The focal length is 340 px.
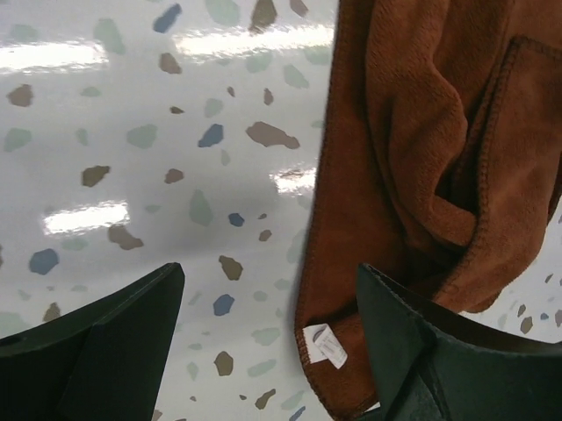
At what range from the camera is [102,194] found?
175 mm

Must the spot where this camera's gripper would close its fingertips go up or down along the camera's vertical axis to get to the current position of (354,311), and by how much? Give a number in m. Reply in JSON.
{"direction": "down", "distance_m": 0.043}

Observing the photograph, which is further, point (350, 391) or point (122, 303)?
point (350, 391)

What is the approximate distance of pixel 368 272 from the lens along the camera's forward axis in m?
0.128

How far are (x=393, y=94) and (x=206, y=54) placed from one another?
97mm

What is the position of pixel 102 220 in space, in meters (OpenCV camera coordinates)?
(-0.097, 0.004, 0.179)

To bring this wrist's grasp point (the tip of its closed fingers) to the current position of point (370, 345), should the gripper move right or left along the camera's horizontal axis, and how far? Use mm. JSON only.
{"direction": "right", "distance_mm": 38}

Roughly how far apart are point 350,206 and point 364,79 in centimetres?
7.5

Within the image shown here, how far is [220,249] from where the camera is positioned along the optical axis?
0.665 feet

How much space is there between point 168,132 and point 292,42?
81 millimetres

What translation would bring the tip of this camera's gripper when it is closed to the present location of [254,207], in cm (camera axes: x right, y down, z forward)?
(-1.1, -2.8, 5.3)

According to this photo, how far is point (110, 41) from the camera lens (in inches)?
6.14

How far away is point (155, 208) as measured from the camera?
0.185 metres

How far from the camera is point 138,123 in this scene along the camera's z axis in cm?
17.0

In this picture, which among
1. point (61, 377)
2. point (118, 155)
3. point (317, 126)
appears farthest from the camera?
point (317, 126)

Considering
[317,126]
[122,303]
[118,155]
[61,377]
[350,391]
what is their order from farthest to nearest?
1. [350,391]
2. [317,126]
3. [118,155]
4. [122,303]
5. [61,377]

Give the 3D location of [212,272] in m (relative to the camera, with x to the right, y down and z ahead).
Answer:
(-0.045, 0.035, 0.206)

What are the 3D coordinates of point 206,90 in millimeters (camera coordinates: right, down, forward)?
(-41, -63, 174)

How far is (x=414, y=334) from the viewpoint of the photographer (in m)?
0.083

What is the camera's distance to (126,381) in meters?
0.094

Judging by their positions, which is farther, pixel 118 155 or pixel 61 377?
pixel 118 155

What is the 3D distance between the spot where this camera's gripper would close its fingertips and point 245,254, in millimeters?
63

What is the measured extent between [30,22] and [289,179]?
5.50 inches

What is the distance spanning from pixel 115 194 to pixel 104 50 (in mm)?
69

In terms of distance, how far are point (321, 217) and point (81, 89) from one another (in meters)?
0.143

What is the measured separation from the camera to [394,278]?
24.2cm

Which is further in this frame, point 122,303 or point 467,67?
point 467,67
